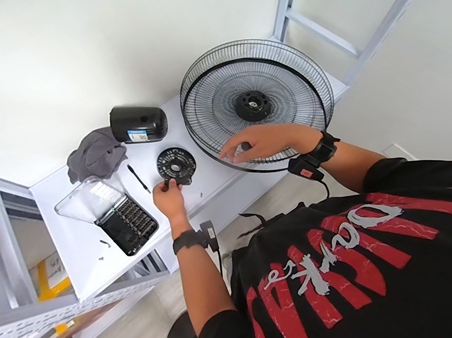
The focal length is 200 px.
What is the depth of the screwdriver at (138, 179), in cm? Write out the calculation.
Edge pixels: (127, 164), (150, 193)
Actual size across the view ≈ 11.6 cm
Size in the image = √((150 − 127)² + (193 − 164)²) = 37 px
Depth = focal length × actual size ÷ size in the image = 200 × 11.6 ÷ 37 = 62.7 cm
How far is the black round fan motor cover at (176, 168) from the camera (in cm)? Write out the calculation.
Edge pixels: (156, 166), (196, 166)
Actual size across the view ≈ 11.9 cm
Size in the image = 196 − 156 = 40 px
Depth = focal length × actual size ÷ size in the image = 200 × 11.9 ÷ 40 = 59.5 cm
